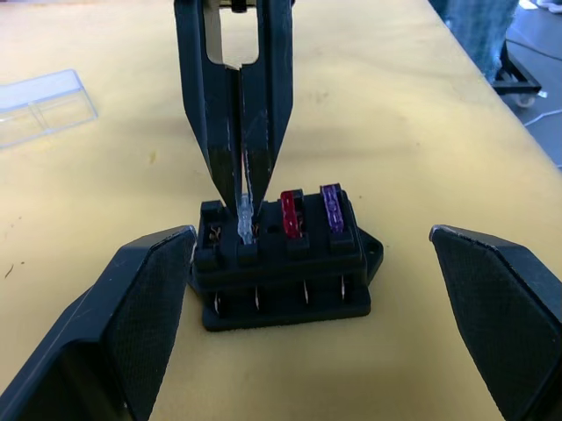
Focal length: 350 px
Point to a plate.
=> I'd need a view that shows the plate, and this one doesn't.
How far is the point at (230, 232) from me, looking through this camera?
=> 5.0 inches.
